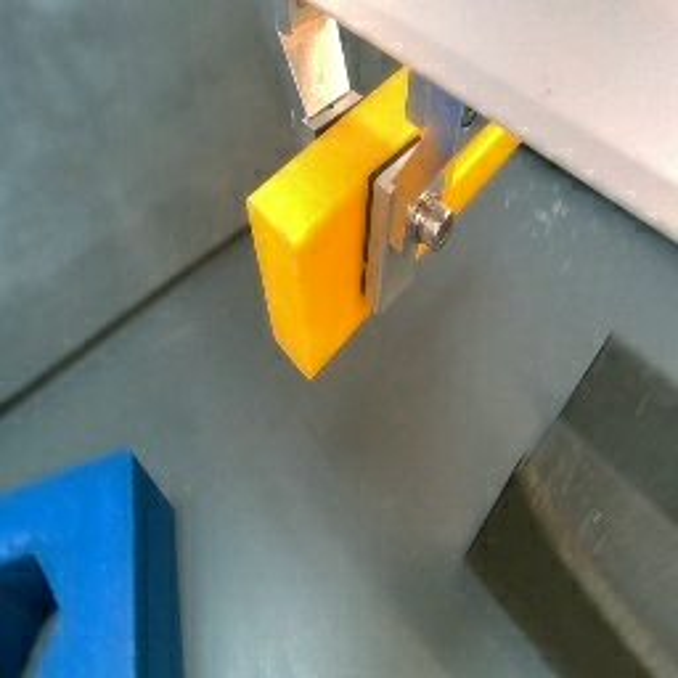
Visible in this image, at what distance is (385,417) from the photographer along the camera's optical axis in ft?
0.74

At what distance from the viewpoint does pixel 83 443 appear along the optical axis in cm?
22.7

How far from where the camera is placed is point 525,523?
0.14m

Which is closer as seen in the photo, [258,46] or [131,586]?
[131,586]

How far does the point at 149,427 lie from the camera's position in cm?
23.0

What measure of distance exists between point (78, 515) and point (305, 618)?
0.325 feet

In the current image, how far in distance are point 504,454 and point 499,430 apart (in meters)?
0.01

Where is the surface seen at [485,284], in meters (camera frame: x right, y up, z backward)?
(0.100, 0.028, -0.268)

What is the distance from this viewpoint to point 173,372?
0.25m

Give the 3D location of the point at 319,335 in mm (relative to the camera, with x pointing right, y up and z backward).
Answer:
(-4, 2, -137)

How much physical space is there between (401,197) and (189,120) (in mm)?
205

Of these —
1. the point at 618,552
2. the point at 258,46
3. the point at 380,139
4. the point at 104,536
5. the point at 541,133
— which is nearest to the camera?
the point at 541,133

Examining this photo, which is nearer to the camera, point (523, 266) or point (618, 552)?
point (618, 552)

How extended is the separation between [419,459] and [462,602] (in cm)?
5.4

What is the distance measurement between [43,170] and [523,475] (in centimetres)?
27.1

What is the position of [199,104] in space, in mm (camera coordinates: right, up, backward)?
(-87, 118, -272)

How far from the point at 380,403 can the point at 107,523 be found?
0.14m

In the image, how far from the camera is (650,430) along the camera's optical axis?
19.2 centimetres

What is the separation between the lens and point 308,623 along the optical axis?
18.2 centimetres

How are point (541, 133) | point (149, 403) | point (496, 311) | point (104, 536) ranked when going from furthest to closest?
point (496, 311), point (149, 403), point (104, 536), point (541, 133)

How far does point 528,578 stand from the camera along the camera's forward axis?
0.508 feet

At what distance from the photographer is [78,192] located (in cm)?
24.4

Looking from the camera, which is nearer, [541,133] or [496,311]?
[541,133]
